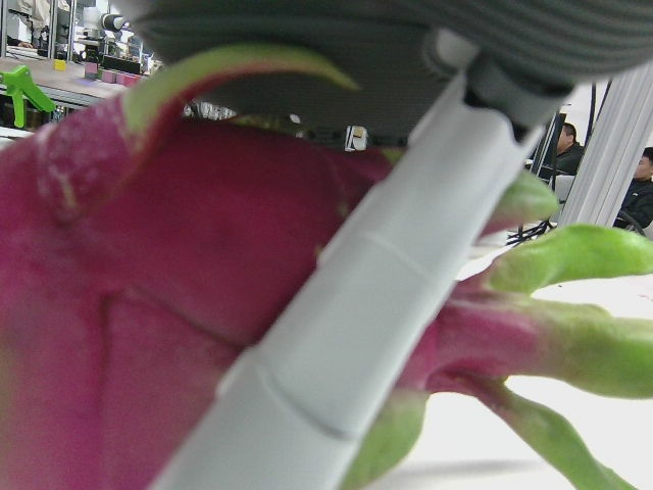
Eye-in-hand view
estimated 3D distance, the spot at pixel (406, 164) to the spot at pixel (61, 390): 7 cm
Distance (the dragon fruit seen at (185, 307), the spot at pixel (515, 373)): 7 cm
